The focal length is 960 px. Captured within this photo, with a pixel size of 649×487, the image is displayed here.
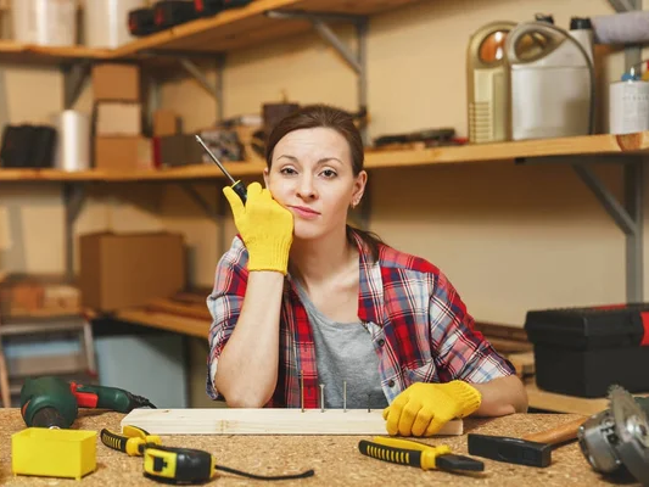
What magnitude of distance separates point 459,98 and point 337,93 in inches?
27.1

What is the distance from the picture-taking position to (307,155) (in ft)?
6.24

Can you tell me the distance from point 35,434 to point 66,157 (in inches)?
123

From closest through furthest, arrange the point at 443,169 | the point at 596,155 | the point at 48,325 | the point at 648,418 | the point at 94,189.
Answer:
the point at 648,418 → the point at 596,155 → the point at 443,169 → the point at 48,325 → the point at 94,189

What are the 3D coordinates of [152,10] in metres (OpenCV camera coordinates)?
(-0.72, -0.97, 4.02)

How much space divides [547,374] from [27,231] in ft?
10.1

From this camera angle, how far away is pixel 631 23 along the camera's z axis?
2.37 m

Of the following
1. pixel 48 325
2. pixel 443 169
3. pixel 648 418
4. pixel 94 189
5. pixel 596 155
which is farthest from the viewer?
pixel 94 189

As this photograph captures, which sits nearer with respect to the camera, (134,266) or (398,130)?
(398,130)

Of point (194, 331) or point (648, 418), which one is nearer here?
point (648, 418)

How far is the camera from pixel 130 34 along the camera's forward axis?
14.1ft

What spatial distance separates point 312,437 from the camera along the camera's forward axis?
1.42 meters

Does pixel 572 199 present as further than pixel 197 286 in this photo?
No

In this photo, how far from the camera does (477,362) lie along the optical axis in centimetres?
190

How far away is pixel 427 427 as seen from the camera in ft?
4.68

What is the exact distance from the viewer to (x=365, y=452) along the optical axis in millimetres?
1308

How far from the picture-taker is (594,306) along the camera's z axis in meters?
2.42

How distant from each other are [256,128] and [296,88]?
0.50m

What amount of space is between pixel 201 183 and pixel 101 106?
1.85 ft

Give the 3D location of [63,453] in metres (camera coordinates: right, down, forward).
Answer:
(-0.33, 0.27, 1.23)

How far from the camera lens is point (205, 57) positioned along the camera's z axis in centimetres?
437

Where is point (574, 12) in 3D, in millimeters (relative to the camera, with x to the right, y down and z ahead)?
(690, -638, 2660)

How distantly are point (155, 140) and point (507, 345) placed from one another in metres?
2.12
